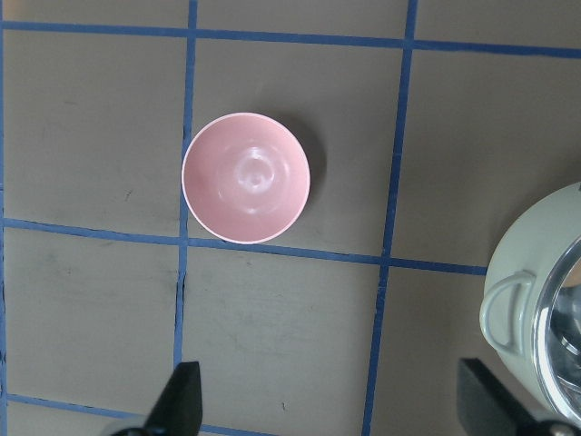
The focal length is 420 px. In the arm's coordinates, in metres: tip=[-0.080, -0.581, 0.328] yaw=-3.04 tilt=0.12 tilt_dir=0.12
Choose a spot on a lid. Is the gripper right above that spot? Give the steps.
Lid: pixel (561, 313)
Going straight down, the gripper lands at: (337, 239)
Offset right in the image ≈ 0.228 m
Offset up in the image ≈ -0.069 m
Image right, in the arm's axes = (cos(yaw), sin(yaw)) = (cos(-3.04), sin(-3.04)) = (-0.995, -0.101)
Image up, in the arm's axes = (-sin(yaw), cos(yaw)) = (0.101, -0.995)
Move = offset right × image right + offset up × image up = 0.228 × (-0.995, -0.101) + (-0.069) × (0.101, -0.995) = (-0.234, 0.046) m
Goal = tip + move = (-0.080, -0.581) + (-0.234, 0.046) = (-0.314, -0.535) m
Distance to move = √((-0.234)² + 0.046²) = 0.238 m
Lined up (within 0.02 m)? 0.238 ≥ 0.02, so no
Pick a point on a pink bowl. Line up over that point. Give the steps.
Pink bowl: pixel (245, 170)
Going straight down, the gripper lands at: (337, 239)
Offset right in the image ≈ -0.105 m
Offset up in the image ≈ 0.079 m
Image right, in the arm's axes = (cos(yaw), sin(yaw)) = (cos(-3.04), sin(-3.04)) = (-0.995, -0.101)
Image up, in the arm's axes = (-sin(yaw), cos(yaw)) = (0.101, -0.995)
Move = offset right × image right + offset up × image up = -0.105 × (-0.995, -0.101) + 0.079 × (0.101, -0.995) = (0.112, -0.068) m
Goal = tip + move = (-0.080, -0.581) + (0.112, -0.068) = (0.032, -0.649) m
Distance to move = √(0.112² + (-0.068)²) = 0.131 m
Lined up before moving (within 0.02 m)? 0.131 ≥ 0.02, so no
